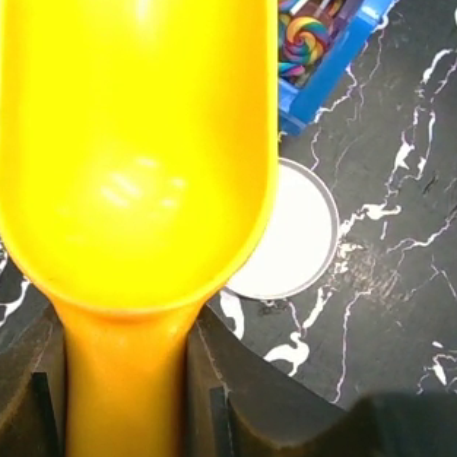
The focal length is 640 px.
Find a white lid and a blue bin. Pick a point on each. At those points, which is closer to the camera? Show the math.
White lid: at (288, 263), depth ≈ 38.0 cm
Blue bin: at (365, 8), depth ≈ 28.3 cm
Comparison: 28.3 < 38.0
Closer to the camera: blue bin
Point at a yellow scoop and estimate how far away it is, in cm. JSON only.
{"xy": [133, 107], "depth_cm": 14.5}
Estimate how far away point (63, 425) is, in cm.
12.0
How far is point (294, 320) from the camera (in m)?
0.381
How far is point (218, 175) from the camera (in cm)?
13.7
